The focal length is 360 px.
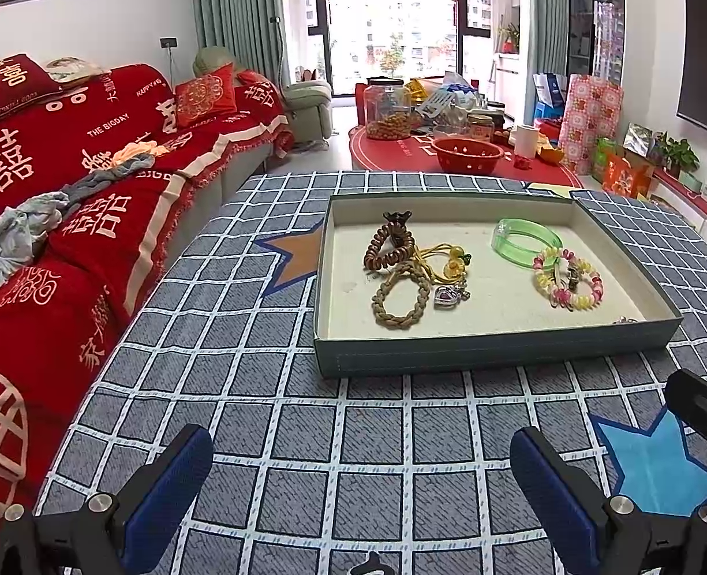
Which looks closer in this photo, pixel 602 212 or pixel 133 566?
pixel 133 566

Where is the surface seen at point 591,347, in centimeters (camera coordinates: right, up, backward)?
(16.6, -3.8, -20.6)

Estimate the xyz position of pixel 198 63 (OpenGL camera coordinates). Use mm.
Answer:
(-1112, 1657, -2045)

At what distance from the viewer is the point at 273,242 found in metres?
0.365

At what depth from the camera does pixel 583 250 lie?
0.330 metres

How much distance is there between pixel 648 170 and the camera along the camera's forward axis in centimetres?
158.3

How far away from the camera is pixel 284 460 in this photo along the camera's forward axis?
0.176m

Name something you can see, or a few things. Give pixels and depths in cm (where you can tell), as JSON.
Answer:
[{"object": "green bangle", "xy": [527, 239]}, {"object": "shallow grey-green tray", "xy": [494, 347], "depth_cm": 20.3}, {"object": "red basket", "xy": [466, 154]}, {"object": "pink-and-yellow bead bracelet", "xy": [567, 278]}, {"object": "braided cord bracelet", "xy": [401, 300]}, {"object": "red-covered sofa", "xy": [72, 253], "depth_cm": 67.4}]

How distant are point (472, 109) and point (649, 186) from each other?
150.2 centimetres

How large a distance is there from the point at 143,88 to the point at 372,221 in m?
2.054

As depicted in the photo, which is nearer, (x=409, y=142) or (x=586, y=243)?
(x=586, y=243)

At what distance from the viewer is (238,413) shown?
0.666 ft

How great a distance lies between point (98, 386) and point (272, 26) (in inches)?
134.82

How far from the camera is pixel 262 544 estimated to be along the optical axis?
0.138 metres

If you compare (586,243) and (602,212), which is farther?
(602,212)

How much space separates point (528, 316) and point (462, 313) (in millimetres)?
54

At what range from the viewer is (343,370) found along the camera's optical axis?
0.705 ft

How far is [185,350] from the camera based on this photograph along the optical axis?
0.821 ft
